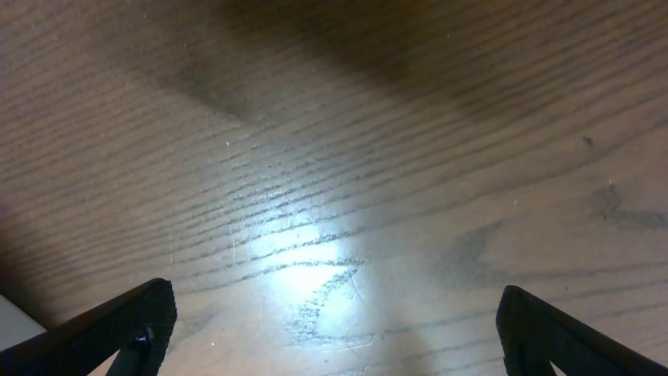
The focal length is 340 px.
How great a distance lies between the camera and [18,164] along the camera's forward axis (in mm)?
157

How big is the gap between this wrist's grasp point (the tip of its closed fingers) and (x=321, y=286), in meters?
0.088

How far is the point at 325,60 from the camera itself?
14.3cm

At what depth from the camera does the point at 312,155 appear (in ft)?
0.514

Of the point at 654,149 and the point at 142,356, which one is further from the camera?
the point at 654,149

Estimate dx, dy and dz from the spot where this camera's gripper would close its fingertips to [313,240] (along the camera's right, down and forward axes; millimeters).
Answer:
(-9, -8, 77)

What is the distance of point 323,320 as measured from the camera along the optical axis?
18.8 cm

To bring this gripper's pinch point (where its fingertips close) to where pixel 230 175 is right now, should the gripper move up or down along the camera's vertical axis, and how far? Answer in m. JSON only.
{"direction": "up", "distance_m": 0.040}

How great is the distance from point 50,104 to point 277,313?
0.147m

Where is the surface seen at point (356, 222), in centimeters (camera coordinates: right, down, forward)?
(1.3, 1.8, 16.8)

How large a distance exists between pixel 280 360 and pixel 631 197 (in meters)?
0.205

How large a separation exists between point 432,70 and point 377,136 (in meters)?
0.036

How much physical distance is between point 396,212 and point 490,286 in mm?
69

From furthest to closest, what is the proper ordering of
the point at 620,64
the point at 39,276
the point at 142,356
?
the point at 39,276 > the point at 620,64 > the point at 142,356

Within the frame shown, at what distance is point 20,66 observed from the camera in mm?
143

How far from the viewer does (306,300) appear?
0.601ft

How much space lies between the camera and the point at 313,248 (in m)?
0.173

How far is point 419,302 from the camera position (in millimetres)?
184

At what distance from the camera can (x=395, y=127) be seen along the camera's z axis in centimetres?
15.3

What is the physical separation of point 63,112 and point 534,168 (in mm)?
218

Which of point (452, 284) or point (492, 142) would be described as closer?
point (492, 142)

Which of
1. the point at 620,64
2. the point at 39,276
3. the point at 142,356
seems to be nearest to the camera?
the point at 142,356

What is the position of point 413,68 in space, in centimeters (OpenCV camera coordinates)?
(3.5, -5.0, 14.4)

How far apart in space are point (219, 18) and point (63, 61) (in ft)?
0.230

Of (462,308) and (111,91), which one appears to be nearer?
(111,91)

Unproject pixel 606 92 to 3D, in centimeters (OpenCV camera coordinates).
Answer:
(12.2, -4.2, 14.8)

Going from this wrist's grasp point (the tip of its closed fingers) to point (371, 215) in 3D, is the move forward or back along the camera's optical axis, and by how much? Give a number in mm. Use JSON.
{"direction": "forward", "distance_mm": 72}
